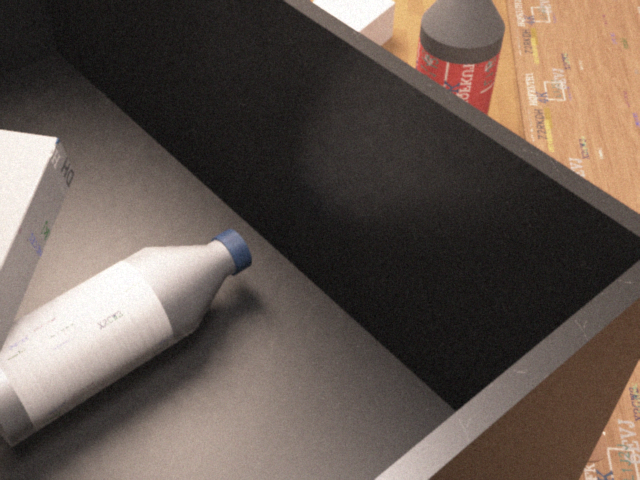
Along the viewing direction, how far away is point column 612, row 67 in cm? Answer: 203.7 centimetres
Depth reading at point column 352, row 327 in cm? Answer: 59.1 centimetres
Point column 383, row 37: less than 40 centimetres from camera? Answer: no
Estimate the camera's range to the bottle seen at column 108, row 328. Answer in cm. Answer: 51.7 centimetres
